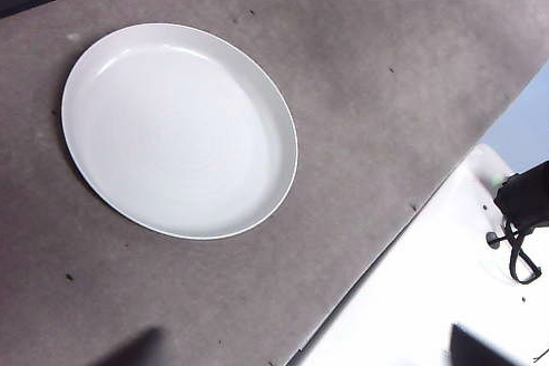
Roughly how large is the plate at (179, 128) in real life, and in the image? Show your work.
Real size ≈ 18.8 cm
Edge pixels: (93, 44), (266, 218)
Apparent size = √((266 − 93)² + (218 − 44)²) = 245 px
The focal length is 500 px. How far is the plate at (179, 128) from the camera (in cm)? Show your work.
Distance = focal length × real size / apparent size = 500 × 18.8 / 245 = 38.4 cm
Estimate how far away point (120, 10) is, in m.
0.427
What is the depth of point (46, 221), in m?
0.346
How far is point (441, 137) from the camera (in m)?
0.571
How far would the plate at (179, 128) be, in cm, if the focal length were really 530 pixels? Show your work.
Distance = focal length × real size / apparent size = 530 × 18.8 / 245 = 40.7 cm
